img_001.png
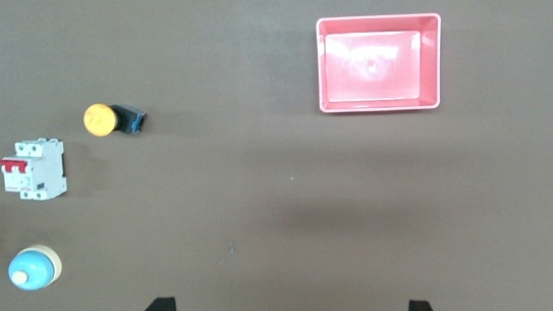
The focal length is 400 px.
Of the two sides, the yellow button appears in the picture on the left.
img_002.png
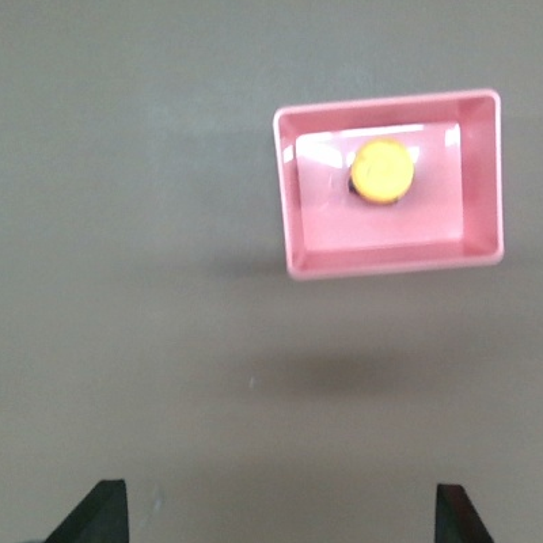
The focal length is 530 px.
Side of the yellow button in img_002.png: right.
